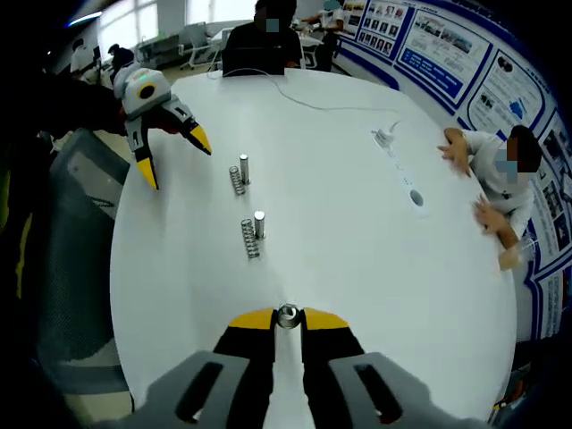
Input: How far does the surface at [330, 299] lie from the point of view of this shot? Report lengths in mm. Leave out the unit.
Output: 228
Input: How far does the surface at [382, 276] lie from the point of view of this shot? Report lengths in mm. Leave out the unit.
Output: 252
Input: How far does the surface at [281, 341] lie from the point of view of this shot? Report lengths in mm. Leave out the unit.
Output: 196
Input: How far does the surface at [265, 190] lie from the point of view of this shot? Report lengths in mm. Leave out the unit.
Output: 291
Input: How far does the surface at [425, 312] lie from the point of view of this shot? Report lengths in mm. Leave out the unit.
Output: 230
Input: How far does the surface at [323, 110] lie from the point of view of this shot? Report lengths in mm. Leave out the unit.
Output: 438
